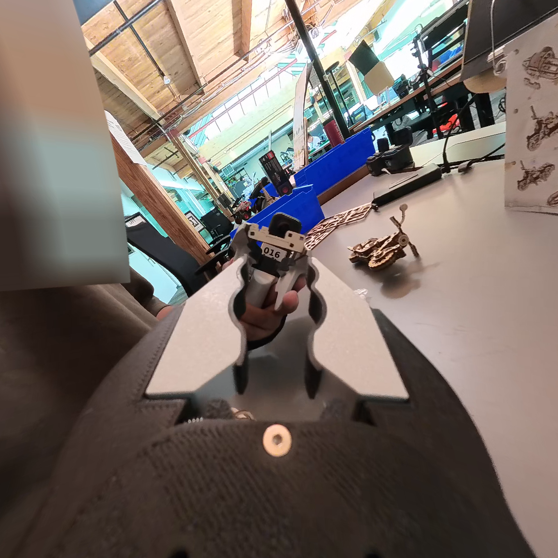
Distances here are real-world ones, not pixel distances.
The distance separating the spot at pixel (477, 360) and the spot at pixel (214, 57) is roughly 648.2 centimeters.
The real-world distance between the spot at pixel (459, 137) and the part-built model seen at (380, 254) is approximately 56.6 centimeters.
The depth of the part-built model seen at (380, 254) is 28.5 centimeters.
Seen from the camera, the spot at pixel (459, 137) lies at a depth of 59.8 centimeters.
